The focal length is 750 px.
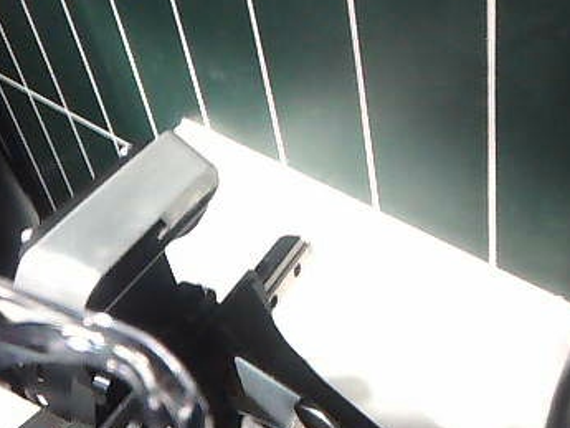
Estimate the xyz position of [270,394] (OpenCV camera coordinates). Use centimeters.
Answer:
(-0.5, 6.5, 27.7)

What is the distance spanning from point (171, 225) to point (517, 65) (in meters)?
0.160

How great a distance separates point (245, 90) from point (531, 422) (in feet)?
0.807

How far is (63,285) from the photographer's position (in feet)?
0.715

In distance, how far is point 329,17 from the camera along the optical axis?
368 millimetres

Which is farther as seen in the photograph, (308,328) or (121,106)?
(121,106)

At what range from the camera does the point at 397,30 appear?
1.117ft

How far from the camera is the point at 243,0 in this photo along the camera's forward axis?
0.412 meters

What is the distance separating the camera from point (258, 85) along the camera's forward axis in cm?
45.1

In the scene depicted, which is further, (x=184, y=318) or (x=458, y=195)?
(x=458, y=195)

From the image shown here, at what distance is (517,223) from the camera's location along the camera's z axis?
35.8 cm

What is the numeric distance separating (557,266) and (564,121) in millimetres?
83

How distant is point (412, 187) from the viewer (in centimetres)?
40.0

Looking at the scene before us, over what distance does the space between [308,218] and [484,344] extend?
13.2 cm

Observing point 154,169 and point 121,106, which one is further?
point 121,106

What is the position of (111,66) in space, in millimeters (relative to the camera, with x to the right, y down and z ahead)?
(-137, -116, 586)

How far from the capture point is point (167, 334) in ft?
0.957

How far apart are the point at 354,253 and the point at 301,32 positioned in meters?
0.142

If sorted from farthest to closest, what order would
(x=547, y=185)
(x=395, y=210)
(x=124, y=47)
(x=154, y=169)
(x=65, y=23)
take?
(x=65, y=23), (x=124, y=47), (x=395, y=210), (x=547, y=185), (x=154, y=169)

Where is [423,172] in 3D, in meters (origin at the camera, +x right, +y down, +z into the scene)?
(0.071, -0.021, 0.386)

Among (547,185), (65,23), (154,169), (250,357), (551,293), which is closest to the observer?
(154,169)

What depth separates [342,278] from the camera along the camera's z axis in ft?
1.559

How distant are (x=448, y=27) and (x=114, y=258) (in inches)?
7.10
